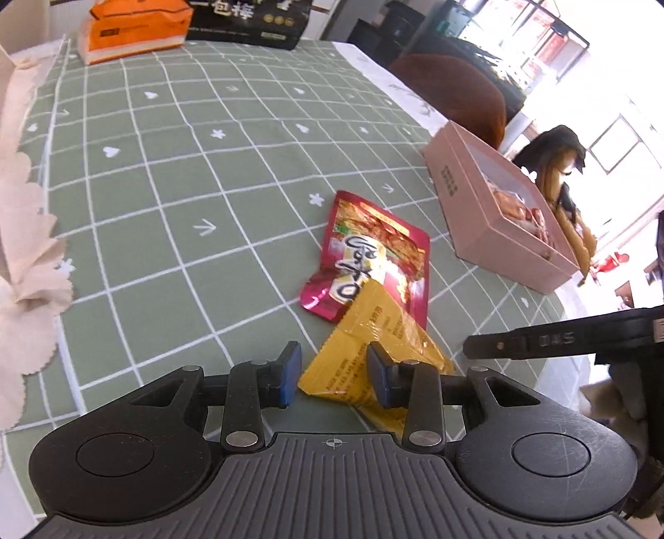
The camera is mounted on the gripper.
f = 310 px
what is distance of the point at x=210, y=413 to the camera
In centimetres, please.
13.6 centimetres from the camera.
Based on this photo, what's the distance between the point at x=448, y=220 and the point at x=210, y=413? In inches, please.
Approximately 12.1 inches.
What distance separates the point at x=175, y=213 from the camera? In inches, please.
The camera is 7.6 inches from the point at x=175, y=213.
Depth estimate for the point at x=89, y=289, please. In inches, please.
Its depth is about 5.5 inches.
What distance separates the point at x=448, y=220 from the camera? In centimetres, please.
Its depth is about 33.6 centimetres.
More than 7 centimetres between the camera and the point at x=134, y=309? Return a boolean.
true
